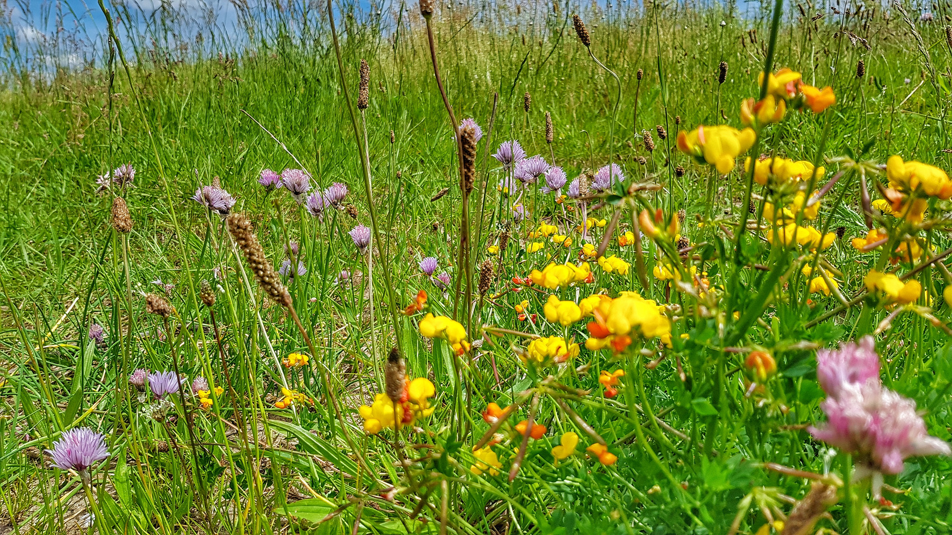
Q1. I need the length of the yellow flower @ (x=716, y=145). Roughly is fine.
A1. 2 centimeters

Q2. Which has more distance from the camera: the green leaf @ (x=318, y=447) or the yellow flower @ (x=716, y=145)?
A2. the green leaf

